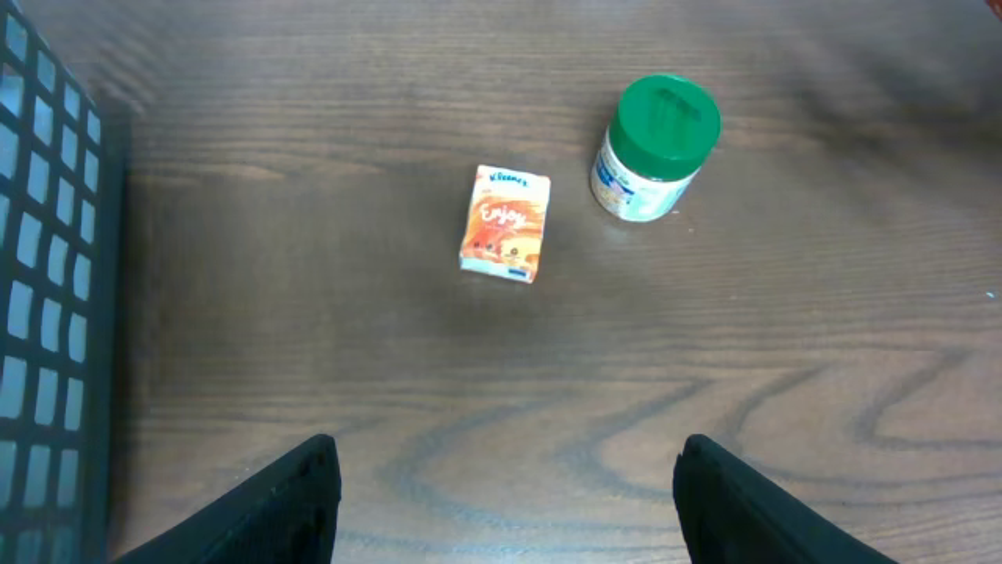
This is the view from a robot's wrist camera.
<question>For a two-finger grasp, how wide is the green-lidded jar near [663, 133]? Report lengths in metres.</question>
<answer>0.061 metres</answer>
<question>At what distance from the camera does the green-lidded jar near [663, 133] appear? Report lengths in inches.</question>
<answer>12.2 inches</answer>
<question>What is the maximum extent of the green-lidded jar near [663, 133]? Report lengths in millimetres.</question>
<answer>99 millimetres</answer>
